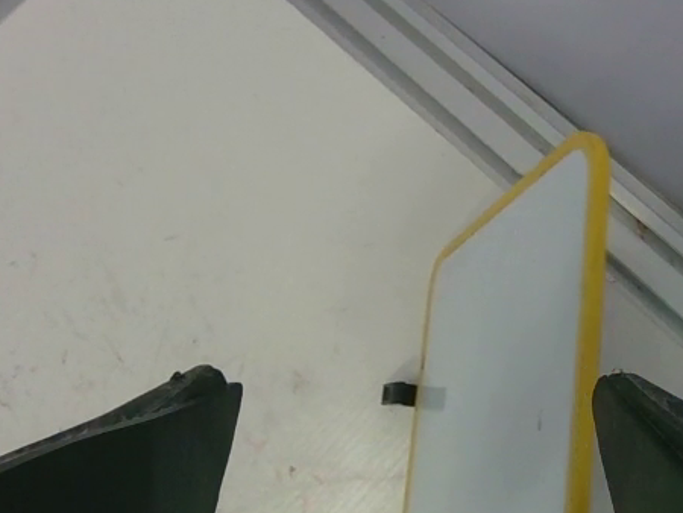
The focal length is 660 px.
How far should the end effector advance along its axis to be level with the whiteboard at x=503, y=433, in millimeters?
35 mm

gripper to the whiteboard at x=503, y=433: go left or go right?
Right

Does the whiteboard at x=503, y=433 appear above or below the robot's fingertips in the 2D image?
Below

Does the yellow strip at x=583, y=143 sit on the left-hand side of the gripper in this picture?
No

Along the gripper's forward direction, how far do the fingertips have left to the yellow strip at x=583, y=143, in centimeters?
9.5 cm

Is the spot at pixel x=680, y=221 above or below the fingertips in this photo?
Above

